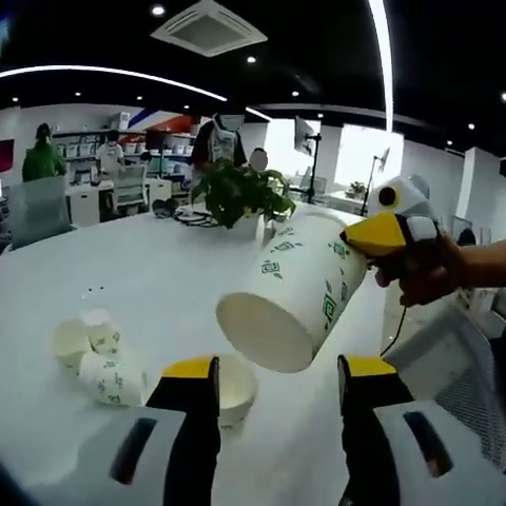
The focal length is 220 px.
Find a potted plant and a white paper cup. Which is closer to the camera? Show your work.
Potted plant: at (239, 192), depth ≈ 73.0 cm
White paper cup: at (236, 378), depth ≈ 20.3 cm
Comparison: 20.3 < 73.0
Closer to the camera: white paper cup
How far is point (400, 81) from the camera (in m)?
2.492
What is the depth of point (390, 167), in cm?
476.9
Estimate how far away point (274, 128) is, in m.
5.617
